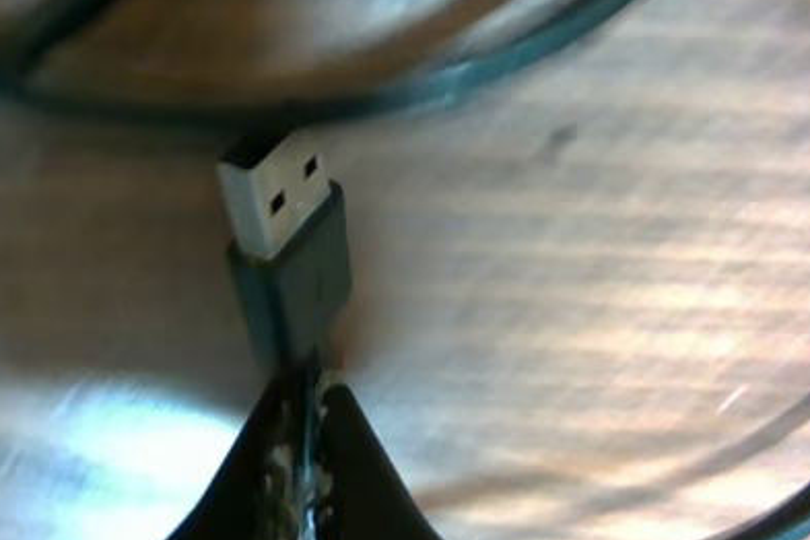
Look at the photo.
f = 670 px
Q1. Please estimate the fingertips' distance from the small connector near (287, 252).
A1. roughly 2.9 cm

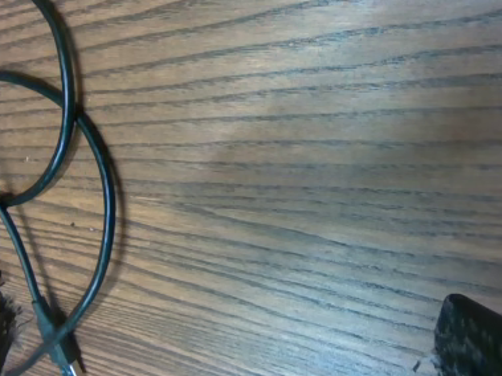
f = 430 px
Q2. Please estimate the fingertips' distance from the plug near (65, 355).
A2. roughly 16.4 cm

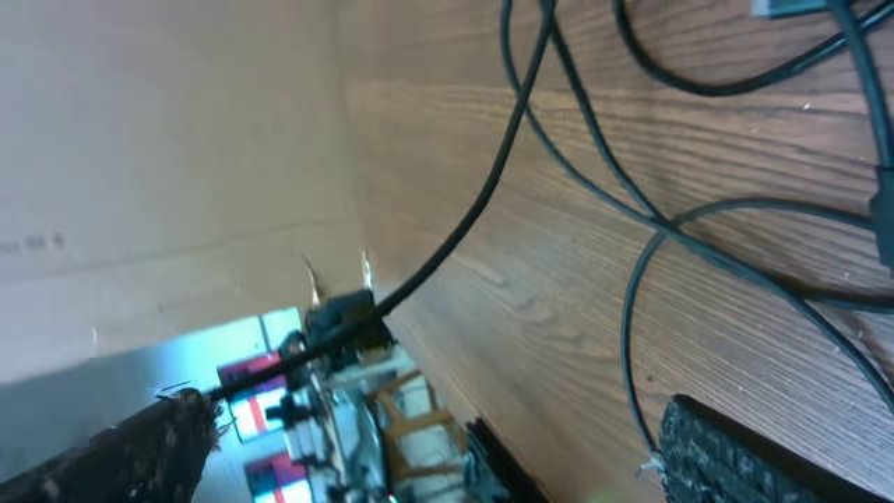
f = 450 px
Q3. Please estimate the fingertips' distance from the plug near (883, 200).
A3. roughly 16.3 cm

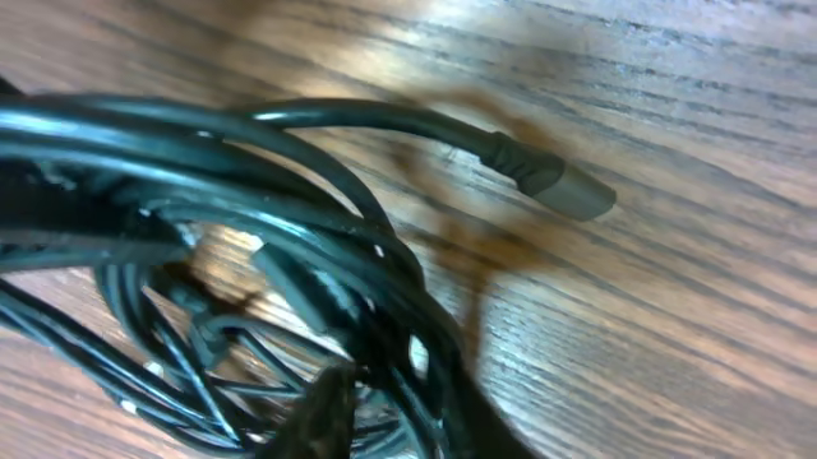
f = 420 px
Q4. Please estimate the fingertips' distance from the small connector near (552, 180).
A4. roughly 6.0 cm

